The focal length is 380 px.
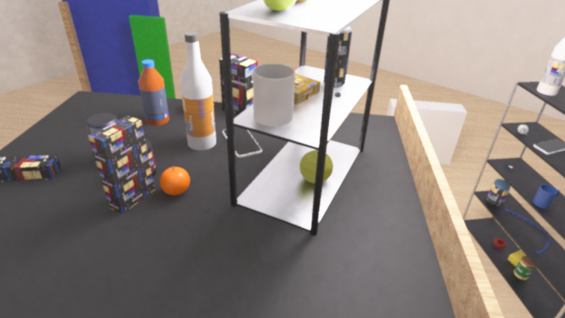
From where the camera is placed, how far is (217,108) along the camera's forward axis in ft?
4.00

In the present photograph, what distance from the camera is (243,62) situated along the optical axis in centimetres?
109.4

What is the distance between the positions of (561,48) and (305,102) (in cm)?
125.2

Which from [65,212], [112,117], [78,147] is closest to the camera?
[65,212]

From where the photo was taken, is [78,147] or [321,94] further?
[78,147]

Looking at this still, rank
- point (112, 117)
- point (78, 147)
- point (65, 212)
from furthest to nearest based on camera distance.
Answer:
point (78, 147) → point (112, 117) → point (65, 212)

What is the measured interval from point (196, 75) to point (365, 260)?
0.57 metres

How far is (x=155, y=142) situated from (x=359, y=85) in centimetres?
57.0

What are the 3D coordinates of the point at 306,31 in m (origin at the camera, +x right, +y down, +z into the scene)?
(0.037, -0.194, 0.565)

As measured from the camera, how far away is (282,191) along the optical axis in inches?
34.65

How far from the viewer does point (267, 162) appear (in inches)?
38.76

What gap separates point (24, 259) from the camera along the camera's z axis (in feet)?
2.35

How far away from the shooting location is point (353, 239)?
774 mm

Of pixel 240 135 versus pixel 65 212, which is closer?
pixel 65 212

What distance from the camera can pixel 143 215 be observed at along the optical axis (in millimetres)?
817

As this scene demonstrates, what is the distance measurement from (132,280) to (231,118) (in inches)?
13.24

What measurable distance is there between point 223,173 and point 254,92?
302mm

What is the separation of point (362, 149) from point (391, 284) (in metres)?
0.43

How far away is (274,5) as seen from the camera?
61.6 cm

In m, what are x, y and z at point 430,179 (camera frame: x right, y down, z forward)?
(0.324, 0.046, 0.811)

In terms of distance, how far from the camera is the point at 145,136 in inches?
42.13

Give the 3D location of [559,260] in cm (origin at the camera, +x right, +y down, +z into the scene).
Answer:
(121.0, 44.1, 161.3)

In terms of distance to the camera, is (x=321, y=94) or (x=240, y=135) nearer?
(x=321, y=94)
